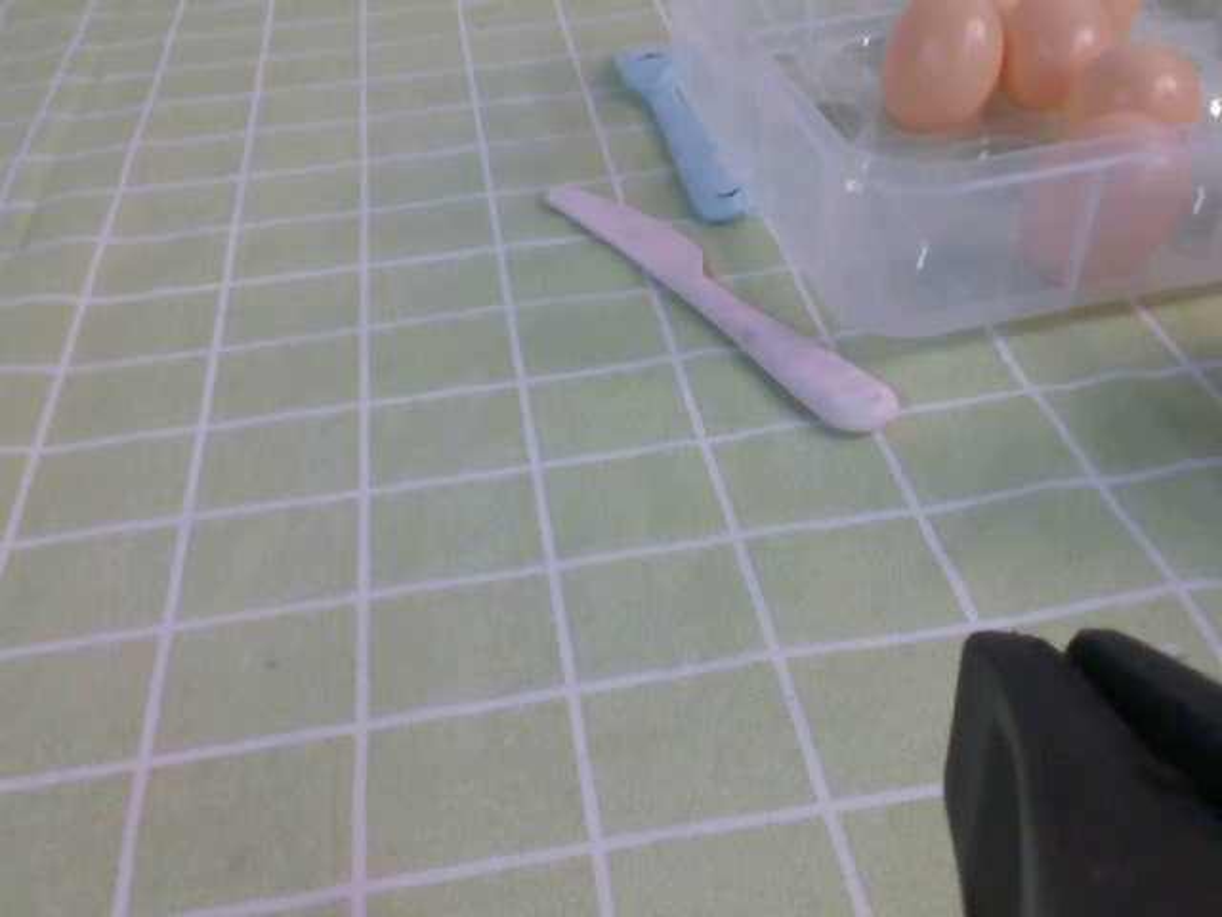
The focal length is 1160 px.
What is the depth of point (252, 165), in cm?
47.4
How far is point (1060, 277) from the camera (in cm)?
34.5
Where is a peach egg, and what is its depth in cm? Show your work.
Position in the image: (1131, 77)
Edges: (1128, 44), (1133, 111)
Span in pixels = sqrt((1133 - 1128)**2 + (111 - 44)**2) = 67 px
True span ~ 2.1 cm
Depth = focal length * true span / span in pixels = 1160 * 2.1 / 67 = 36.4 cm
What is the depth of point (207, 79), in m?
0.543
